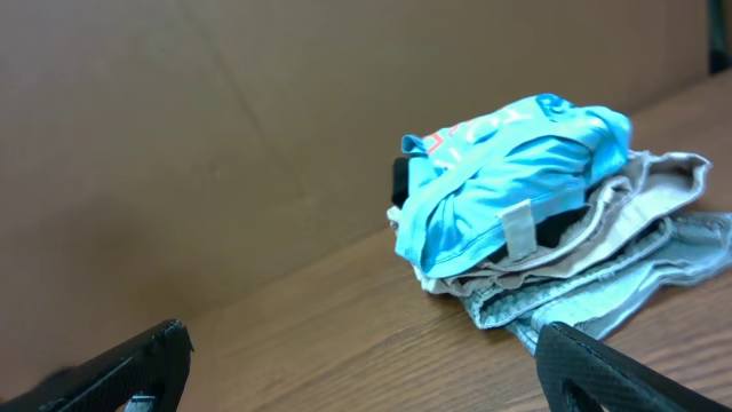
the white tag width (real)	1.0 inches.
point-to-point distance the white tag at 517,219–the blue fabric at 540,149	2.4 inches.
